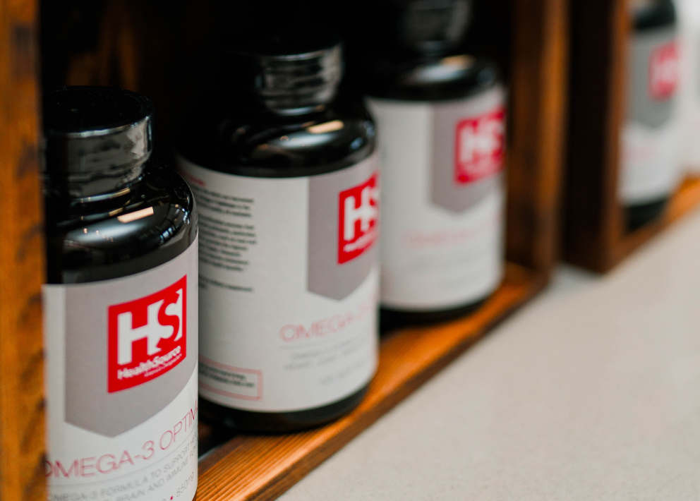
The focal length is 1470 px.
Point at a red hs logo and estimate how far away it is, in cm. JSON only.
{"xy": [147, 337], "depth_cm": 43.7}
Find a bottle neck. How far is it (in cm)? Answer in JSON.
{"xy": [286, 80], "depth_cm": 48.2}
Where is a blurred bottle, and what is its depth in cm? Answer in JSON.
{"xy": [283, 233], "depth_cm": 48.5}
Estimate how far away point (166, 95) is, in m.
0.564
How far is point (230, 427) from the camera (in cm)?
52.3
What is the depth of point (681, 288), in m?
0.654
